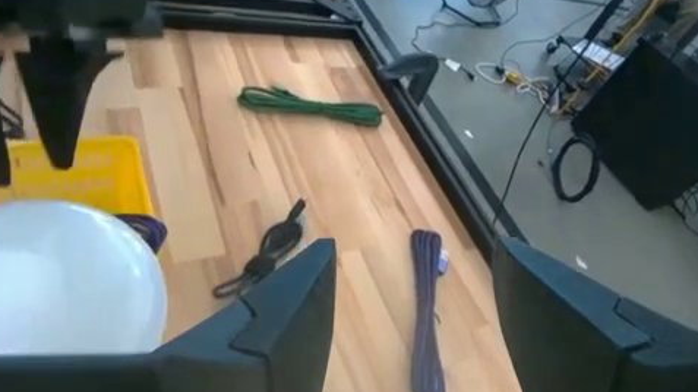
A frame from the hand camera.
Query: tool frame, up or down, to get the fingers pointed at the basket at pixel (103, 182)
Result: Down
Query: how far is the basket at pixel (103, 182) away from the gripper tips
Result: Approximately 34.3 cm
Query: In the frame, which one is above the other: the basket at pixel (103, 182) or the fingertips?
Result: The basket at pixel (103, 182)
